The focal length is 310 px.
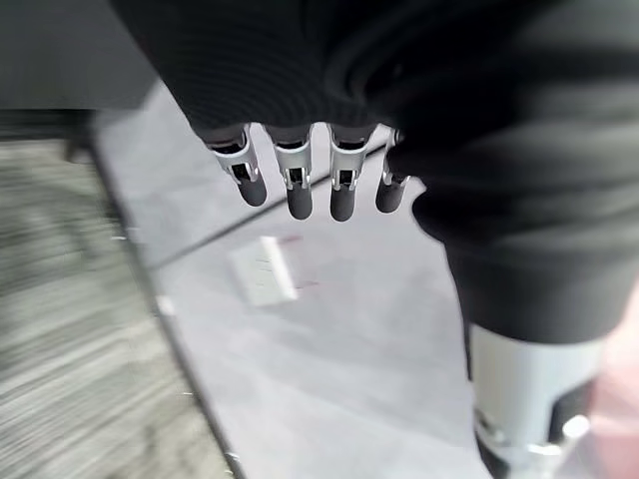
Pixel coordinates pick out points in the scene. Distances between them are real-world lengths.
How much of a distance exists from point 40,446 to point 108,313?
8.72 inches

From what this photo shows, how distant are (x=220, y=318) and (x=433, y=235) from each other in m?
0.518

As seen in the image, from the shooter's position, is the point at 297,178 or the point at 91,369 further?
the point at 91,369

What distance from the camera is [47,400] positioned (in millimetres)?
503

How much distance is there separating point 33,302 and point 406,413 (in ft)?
1.952

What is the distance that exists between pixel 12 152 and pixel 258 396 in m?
0.572

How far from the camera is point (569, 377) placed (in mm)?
60

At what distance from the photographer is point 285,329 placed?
1.398ft

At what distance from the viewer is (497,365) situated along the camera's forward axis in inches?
2.63

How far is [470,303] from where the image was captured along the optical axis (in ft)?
0.217

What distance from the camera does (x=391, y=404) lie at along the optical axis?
34.7cm

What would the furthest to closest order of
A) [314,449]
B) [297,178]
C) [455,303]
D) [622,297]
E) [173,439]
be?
[173,439] > [314,449] > [455,303] > [297,178] > [622,297]

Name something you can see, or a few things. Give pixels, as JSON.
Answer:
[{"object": "light plate", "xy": [264, 271]}]

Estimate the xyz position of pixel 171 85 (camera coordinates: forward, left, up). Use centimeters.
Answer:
(7.5, 3.7, 4.1)

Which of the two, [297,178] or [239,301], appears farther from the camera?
[239,301]

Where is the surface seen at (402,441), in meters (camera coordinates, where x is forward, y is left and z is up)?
(0.355, -0.085, -0.208)

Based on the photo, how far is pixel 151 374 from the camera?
2.054ft

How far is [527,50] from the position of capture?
0.039 metres
